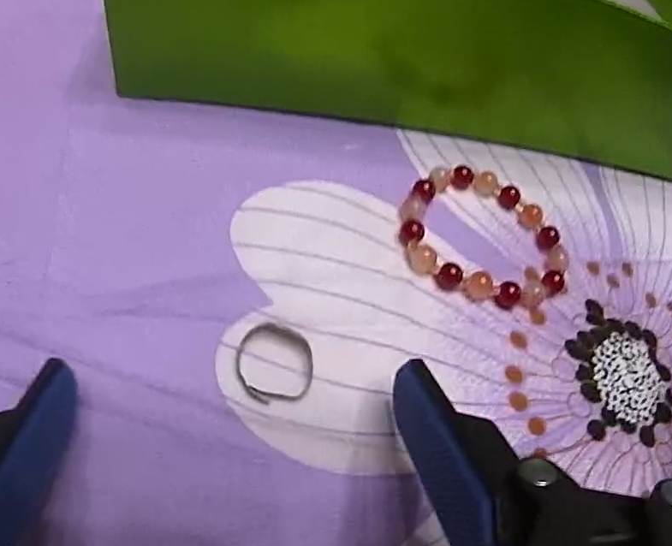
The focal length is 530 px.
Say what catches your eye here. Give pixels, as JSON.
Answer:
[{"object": "thin silver metal ring", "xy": [273, 363]}]

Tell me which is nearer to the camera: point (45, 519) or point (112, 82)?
point (45, 519)

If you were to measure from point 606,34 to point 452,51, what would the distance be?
0.06m

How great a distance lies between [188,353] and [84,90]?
0.11 meters

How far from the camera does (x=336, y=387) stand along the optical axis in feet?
0.45

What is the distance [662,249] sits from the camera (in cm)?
19.3

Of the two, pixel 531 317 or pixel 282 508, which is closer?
pixel 282 508

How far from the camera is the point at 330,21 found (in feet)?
0.49

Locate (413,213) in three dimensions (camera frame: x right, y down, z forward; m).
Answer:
(0.026, -0.019, 0.172)

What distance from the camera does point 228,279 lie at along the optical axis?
0.479ft

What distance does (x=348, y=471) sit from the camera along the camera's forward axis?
4.98 inches

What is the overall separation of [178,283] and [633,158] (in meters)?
0.20

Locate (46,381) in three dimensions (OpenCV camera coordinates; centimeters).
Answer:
(-6.0, 2.4, 9.7)

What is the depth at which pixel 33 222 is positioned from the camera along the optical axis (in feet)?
0.46

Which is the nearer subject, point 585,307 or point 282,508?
point 282,508

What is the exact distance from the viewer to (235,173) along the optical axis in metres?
0.17

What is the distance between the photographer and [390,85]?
17.3 centimetres

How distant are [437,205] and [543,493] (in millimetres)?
116
